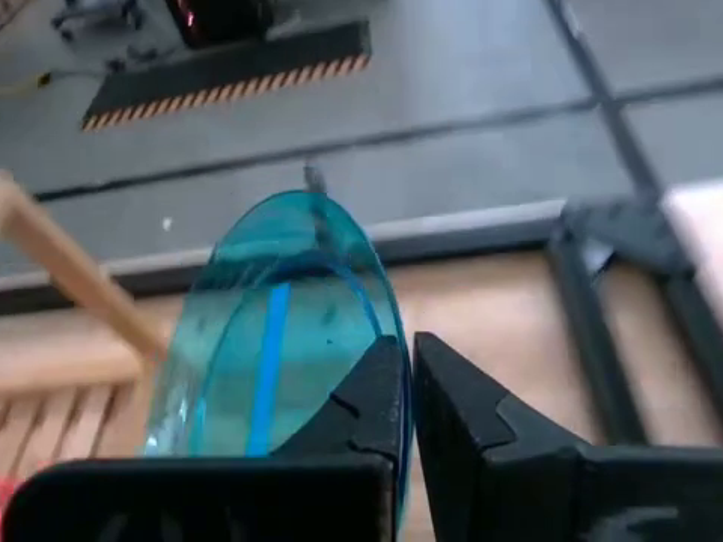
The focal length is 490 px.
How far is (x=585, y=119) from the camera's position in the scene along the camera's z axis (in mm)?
1694

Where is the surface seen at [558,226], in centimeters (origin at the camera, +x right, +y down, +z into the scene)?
(12.6, -2.8, 31.4)

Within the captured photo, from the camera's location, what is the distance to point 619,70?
6.017ft

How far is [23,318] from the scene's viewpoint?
0.39 m

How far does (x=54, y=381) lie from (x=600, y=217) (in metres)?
0.37

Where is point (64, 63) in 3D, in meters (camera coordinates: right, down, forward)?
(-1.857, -1.291, 3.030)

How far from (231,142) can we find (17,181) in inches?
42.44

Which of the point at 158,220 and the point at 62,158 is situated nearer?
the point at 158,220

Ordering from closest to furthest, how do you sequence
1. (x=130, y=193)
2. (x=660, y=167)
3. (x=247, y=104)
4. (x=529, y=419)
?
(x=529, y=419) → (x=660, y=167) → (x=130, y=193) → (x=247, y=104)

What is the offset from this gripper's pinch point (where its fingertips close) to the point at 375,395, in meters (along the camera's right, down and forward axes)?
(-0.008, 0.000, -0.034)

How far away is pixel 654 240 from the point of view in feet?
0.94

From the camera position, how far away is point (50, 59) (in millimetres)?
3108

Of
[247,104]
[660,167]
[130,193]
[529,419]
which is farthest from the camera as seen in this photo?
[247,104]

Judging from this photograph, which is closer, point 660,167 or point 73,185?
point 660,167

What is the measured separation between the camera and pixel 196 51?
2732mm

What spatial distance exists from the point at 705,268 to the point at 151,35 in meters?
3.44

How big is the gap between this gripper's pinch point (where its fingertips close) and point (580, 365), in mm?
200

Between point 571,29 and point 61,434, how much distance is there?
2.37 metres

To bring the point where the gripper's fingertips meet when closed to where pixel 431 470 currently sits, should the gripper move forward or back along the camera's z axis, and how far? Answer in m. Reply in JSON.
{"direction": "back", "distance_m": 0.027}

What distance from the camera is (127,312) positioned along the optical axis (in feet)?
0.88

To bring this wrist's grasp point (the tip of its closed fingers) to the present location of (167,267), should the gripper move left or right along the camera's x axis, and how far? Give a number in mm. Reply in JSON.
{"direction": "left", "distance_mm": 157}

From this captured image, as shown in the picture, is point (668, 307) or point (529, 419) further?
point (668, 307)

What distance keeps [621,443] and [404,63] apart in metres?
2.21

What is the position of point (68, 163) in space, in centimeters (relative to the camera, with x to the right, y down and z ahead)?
(-136.9, -50.3, 227.4)

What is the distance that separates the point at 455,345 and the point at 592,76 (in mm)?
1916

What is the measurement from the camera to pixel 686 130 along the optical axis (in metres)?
1.55

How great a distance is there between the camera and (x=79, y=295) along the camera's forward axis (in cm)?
24.9
